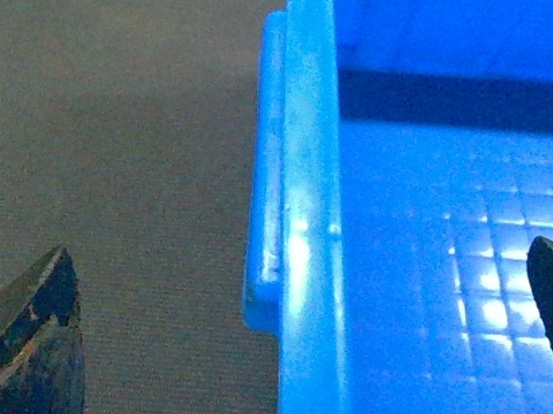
Q1. What is the depth gap between the gripper fingertips and the box at [485, 75], along the approach direction only, in m? A rough figure will do.
A1. The forward offset of the box at [485, 75] from the gripper's fingertips along the gripper's axis is 0.26 meters.

Q2. Determine the left-right offset of the box at [485, 75] from the fingertips. Give it in m. A rough figure will do.
A2. Taken left-right from the claw, the box at [485, 75] is located 0.15 meters right.

